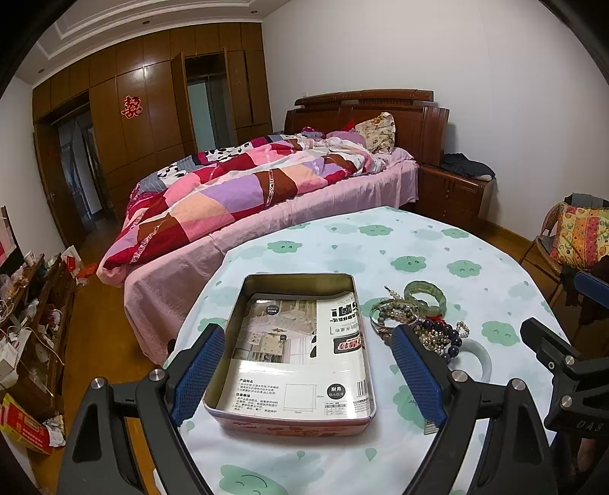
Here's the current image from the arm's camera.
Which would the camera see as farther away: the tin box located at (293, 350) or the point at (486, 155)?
The point at (486, 155)
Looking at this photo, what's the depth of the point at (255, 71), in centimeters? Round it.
261 centimeters
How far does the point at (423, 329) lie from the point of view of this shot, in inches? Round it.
10 inches
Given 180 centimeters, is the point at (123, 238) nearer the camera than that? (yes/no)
Yes
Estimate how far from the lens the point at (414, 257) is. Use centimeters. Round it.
39 centimeters
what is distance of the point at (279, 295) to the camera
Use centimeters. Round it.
34 centimeters
